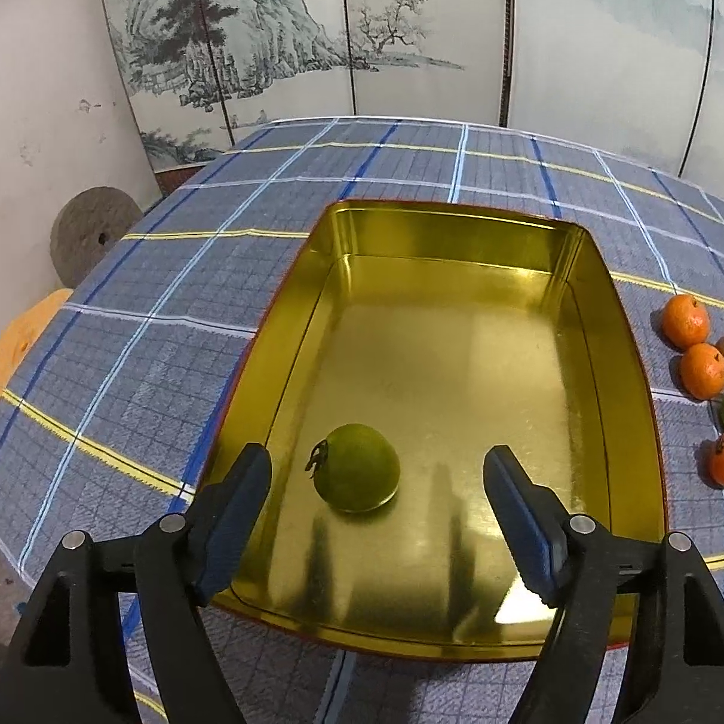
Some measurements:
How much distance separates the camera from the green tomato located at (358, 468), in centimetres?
Its depth is about 13.7 centimetres.

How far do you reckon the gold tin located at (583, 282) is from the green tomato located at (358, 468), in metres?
Approximately 0.190 metres.

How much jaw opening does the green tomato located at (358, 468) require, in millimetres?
That'd be about 37 millimetres.

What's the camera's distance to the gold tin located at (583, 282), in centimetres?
It's 21.5 centimetres away.

